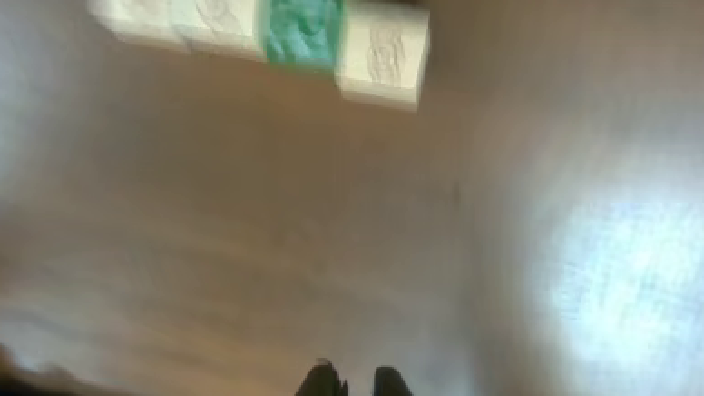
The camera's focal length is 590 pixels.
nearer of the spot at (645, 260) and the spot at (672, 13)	the spot at (672, 13)
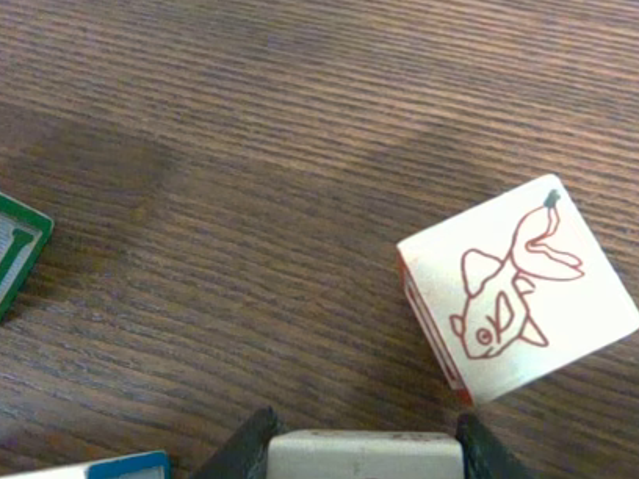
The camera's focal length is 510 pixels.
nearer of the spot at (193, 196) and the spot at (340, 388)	the spot at (340, 388)
